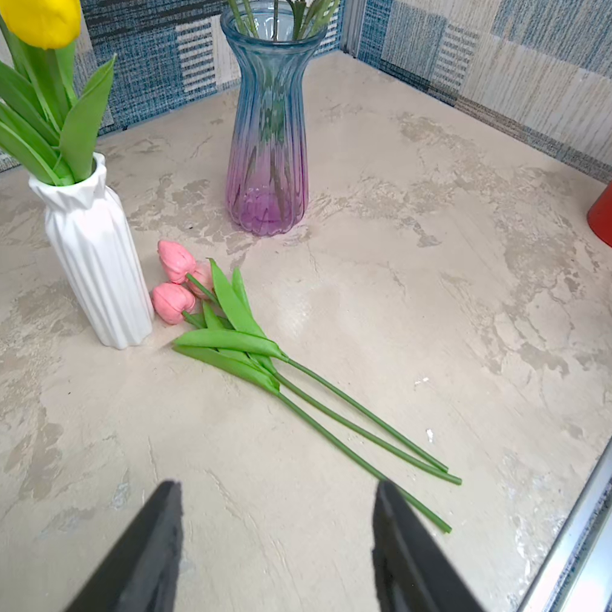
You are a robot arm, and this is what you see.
To back off from the pink tulip at (172,299), should the gripper head right or left in the camera's view?
Right
If the pink tulip at (172,299) slid a bit leftward in the camera's view, would the room between it and the gripper become larger or smaller?
Larger
Would the lens need a longer focus distance for the yellow tulip at (39,3) than for the pink tulip at (172,299)?
No
